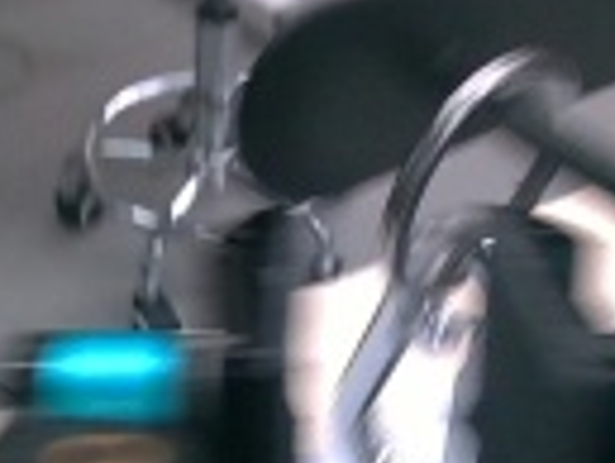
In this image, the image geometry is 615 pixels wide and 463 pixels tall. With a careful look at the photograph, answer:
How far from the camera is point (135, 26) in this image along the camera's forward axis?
1.743m

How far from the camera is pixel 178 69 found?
1653 millimetres

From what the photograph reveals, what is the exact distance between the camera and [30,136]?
1.479 metres

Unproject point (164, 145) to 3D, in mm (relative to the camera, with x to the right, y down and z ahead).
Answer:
(-199, -117, 1445)

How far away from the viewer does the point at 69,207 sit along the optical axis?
4.384ft

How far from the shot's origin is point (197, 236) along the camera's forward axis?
1314 mm

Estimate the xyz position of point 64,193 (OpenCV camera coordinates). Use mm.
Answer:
(-316, -48, 1350)

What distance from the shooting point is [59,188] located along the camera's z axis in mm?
1359

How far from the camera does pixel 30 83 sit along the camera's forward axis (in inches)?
62.31

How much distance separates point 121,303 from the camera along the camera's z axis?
124.5 centimetres

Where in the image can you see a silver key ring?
[412,403]
